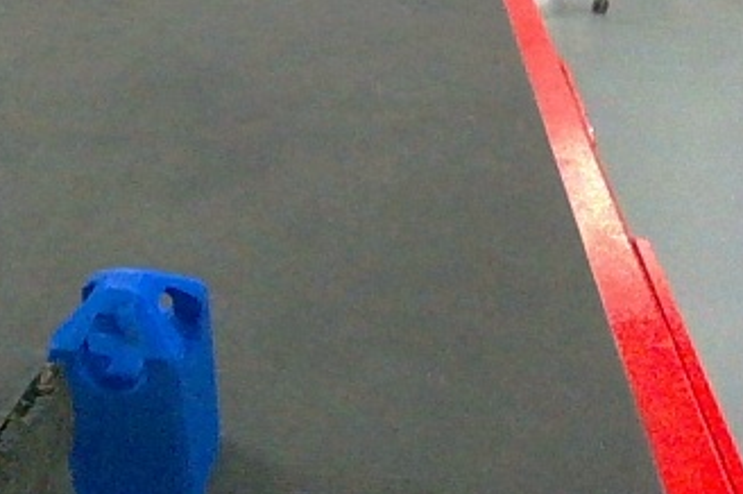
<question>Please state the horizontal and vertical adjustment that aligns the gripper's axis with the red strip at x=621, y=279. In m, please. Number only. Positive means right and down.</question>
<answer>[0.125, 0.223]</answer>
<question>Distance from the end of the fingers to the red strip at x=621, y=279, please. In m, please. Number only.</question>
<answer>0.414</answer>
